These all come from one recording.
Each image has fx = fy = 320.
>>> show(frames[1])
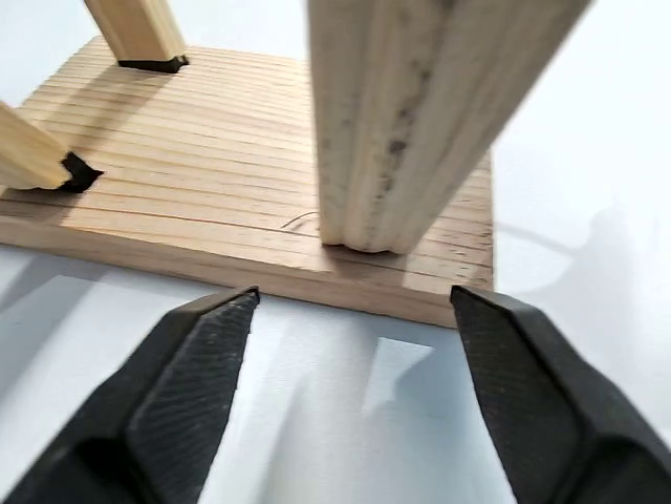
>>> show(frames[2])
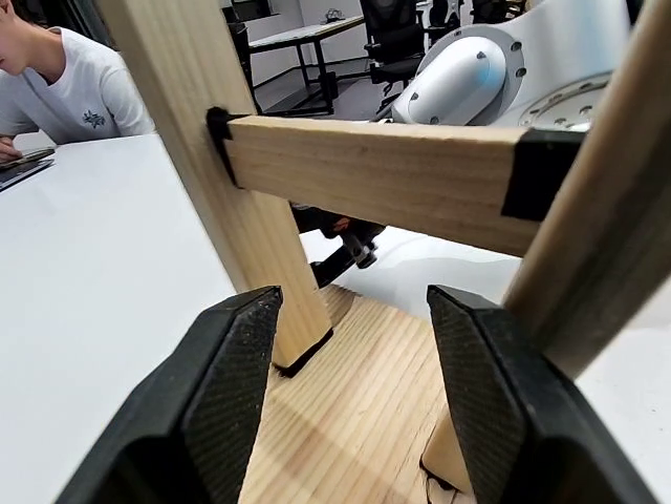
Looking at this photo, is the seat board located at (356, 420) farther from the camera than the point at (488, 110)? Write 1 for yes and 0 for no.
0

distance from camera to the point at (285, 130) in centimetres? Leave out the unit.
10.6

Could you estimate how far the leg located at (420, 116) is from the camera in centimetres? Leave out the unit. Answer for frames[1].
6.8

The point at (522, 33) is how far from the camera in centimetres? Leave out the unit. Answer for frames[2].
19.8

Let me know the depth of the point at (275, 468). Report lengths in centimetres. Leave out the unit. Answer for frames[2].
15.9

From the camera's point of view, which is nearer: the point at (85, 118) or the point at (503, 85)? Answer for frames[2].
point at (503, 85)

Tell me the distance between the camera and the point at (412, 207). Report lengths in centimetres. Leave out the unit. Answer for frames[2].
9.1

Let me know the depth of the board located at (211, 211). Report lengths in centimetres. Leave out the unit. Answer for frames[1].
14.0

